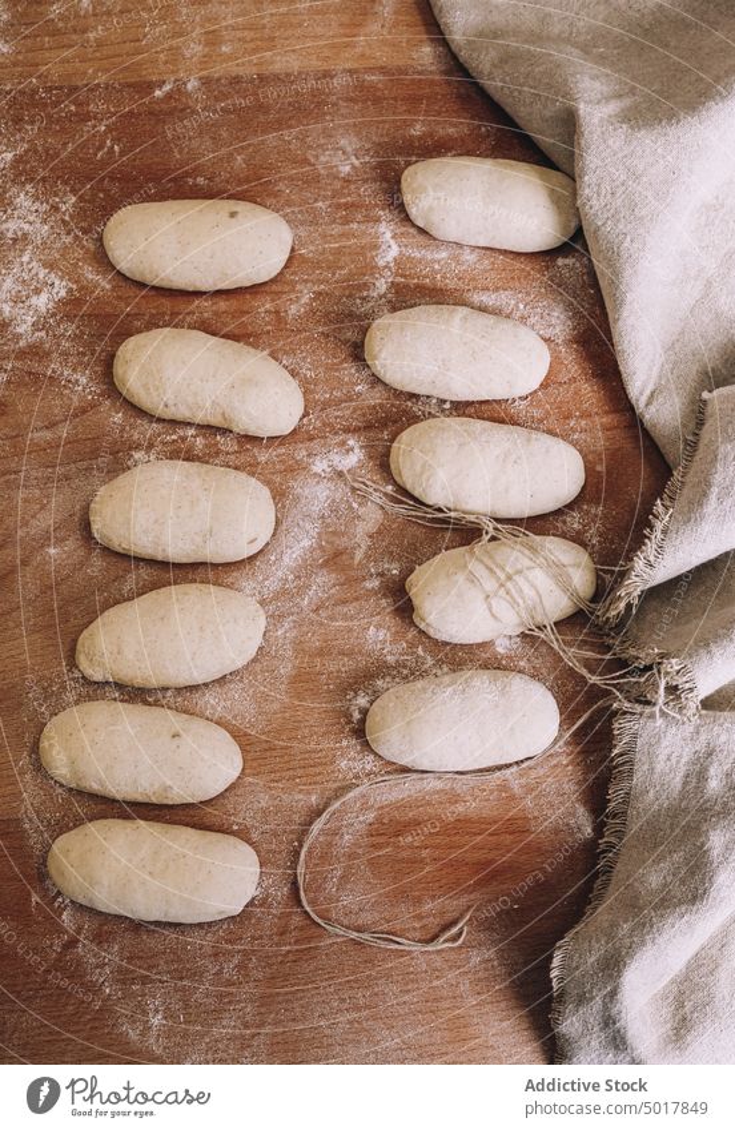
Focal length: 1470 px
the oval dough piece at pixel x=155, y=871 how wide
0.051 m
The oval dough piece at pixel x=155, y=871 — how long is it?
0.108 m
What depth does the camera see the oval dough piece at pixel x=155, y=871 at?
0.760 m
